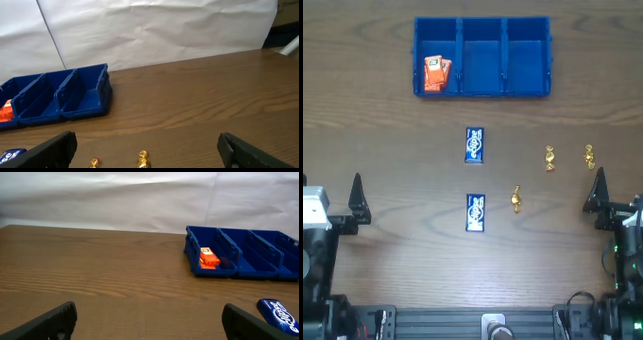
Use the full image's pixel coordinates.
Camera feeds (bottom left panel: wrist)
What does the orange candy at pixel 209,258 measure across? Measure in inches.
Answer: Roughly 1.8 in.
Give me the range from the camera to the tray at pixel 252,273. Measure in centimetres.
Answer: I'd estimate 36.8 cm.
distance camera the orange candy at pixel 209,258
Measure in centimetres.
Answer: Maybe 38.6 cm.
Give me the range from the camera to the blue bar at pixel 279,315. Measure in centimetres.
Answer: 27.0 cm from the camera.
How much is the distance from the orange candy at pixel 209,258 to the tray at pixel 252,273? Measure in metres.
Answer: Roughly 0.109 m in a straight line.
